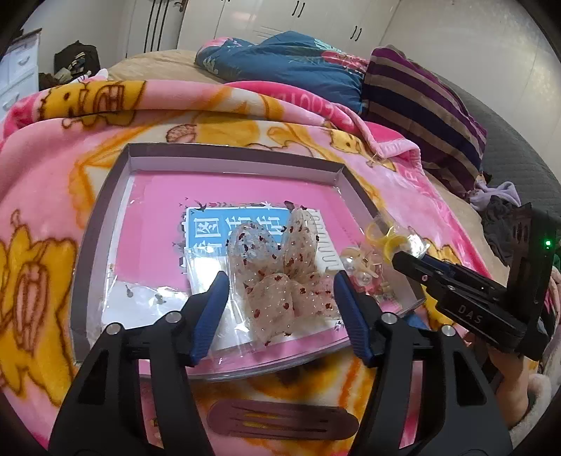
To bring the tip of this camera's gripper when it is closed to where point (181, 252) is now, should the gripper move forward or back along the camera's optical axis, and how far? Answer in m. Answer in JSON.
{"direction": "forward", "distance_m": 0.042}

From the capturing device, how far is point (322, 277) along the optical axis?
163mm

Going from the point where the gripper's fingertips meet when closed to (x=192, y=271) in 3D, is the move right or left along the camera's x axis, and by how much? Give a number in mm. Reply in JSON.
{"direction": "left", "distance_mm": 64}

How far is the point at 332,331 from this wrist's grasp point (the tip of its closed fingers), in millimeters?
85

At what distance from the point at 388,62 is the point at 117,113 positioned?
0.699m

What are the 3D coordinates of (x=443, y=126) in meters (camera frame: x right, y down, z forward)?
(0.519, -0.310, 0.488)

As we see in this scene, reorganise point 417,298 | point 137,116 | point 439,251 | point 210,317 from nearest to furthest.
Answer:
point 210,317
point 417,298
point 137,116
point 439,251

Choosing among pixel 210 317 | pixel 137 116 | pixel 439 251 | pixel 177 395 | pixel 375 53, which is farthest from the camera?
pixel 375 53

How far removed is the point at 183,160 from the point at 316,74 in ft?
1.566

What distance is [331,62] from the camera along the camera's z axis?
502 mm

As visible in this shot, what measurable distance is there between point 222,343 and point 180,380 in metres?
0.082

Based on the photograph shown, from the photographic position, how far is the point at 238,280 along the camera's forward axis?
14.7cm

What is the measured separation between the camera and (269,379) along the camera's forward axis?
131mm

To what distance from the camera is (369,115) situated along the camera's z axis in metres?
0.556

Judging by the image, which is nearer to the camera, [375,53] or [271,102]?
[271,102]

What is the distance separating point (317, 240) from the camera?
0.176 metres

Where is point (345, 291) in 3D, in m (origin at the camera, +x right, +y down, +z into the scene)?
(0.032, 0.033, 0.100)

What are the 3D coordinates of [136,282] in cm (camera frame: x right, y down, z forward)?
(-11.5, 4.7, 14.1)

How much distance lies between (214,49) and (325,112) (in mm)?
530

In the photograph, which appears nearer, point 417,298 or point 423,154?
point 417,298

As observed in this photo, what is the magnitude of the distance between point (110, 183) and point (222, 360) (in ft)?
0.602

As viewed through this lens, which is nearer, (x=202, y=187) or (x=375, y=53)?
(x=202, y=187)

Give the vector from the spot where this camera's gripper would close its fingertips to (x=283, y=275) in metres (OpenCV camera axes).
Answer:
(0.003, 0.002, 0.018)

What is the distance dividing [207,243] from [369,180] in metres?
0.318

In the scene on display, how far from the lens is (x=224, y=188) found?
24.4 cm

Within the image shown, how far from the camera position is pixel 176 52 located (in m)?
0.887

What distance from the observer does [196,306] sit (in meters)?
0.084
